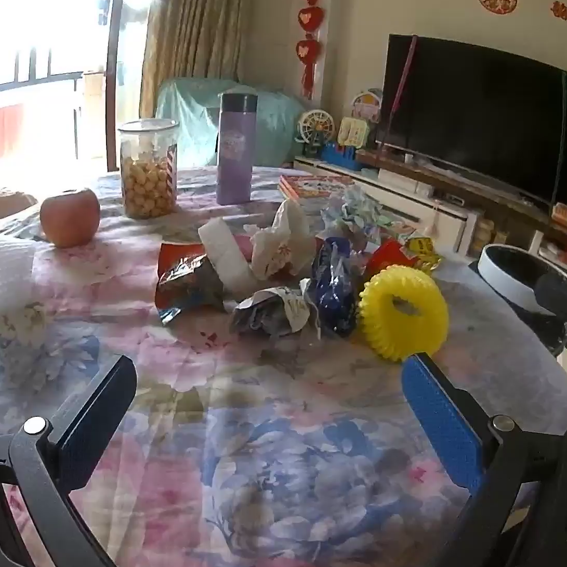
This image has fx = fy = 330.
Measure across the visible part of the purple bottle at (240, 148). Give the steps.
True size ≈ 5.7 cm
Endpoints: (218, 148), (254, 149)
Size in pixels = √((254 - 218)² + (149 - 148)²) = 36 px
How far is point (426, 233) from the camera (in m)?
1.394
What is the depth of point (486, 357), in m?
0.245
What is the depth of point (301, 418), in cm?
18.9
